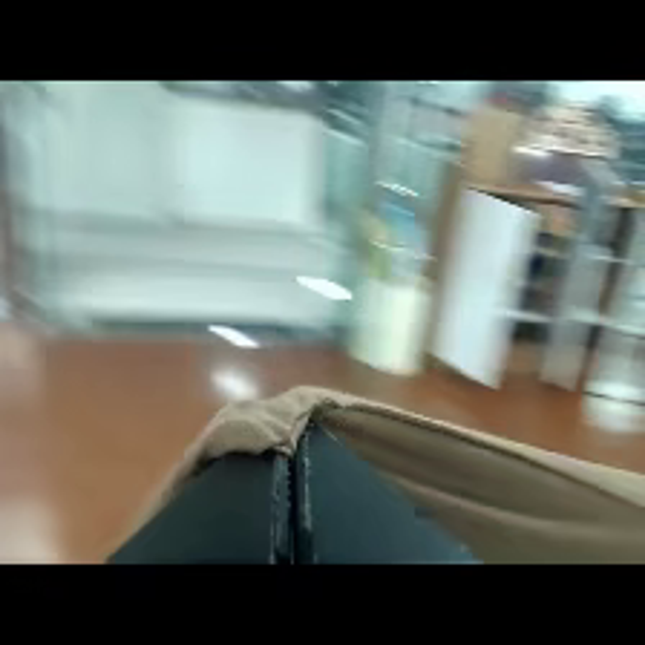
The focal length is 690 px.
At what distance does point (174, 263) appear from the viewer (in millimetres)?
1011

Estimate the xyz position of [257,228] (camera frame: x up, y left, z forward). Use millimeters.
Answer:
(153, 63, 1008)

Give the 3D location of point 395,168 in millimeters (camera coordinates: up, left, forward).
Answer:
(219, -126, 915)

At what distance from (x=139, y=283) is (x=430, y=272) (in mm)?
417

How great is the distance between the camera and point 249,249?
39.97 inches

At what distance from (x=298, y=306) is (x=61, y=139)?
0.400 metres

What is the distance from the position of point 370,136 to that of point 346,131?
0.032 metres

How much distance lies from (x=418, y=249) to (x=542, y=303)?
0.688 ft

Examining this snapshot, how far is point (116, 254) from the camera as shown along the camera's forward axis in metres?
0.995

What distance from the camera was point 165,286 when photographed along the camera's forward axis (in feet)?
3.333

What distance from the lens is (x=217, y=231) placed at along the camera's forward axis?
100.5 cm

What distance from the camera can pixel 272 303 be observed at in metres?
1.036

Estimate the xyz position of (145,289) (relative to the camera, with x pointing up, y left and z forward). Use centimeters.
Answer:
(6.5, 22.7, 101.3)

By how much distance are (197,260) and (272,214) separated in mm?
129

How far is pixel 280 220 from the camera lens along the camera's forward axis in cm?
100.5

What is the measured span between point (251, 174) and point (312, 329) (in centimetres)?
24.8

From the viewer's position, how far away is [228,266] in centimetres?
102.0

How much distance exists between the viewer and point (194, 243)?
100.7 centimetres
